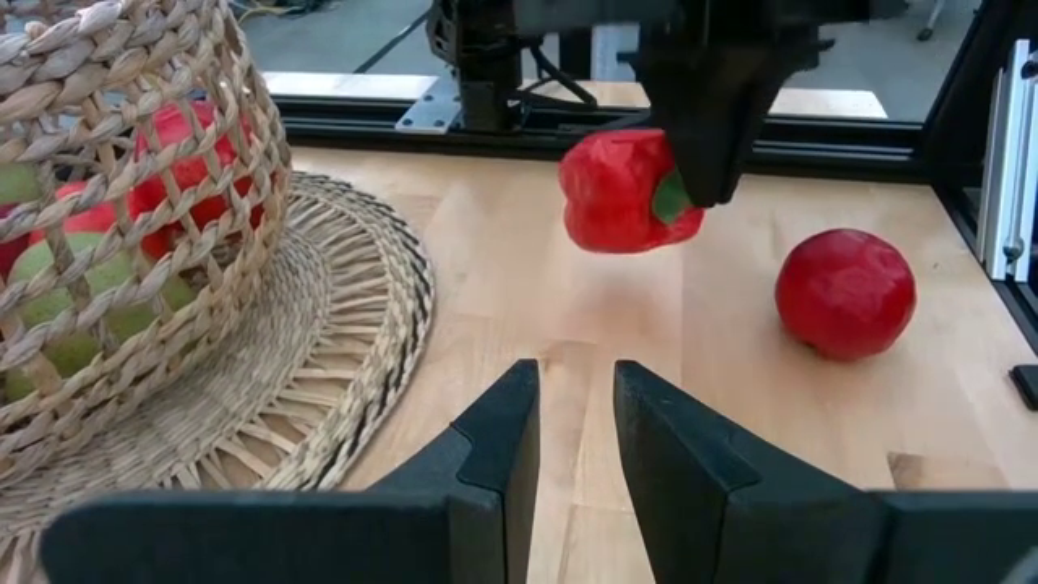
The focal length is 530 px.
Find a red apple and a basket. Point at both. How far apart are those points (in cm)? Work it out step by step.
Red apple: pixel (845, 286), depth ≈ 25.6 cm
Basket: pixel (146, 148), depth ≈ 19.3 cm
Gap across the image ≈ 30.2 cm
Depth gap = 25.6 - 19.3 = 6.3 cm
Distance = √(gap across the image² + depth gap²) = √(30.2² + 6.3²) = 30.9 cm
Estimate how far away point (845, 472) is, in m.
0.236
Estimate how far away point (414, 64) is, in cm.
283.2
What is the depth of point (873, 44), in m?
2.552
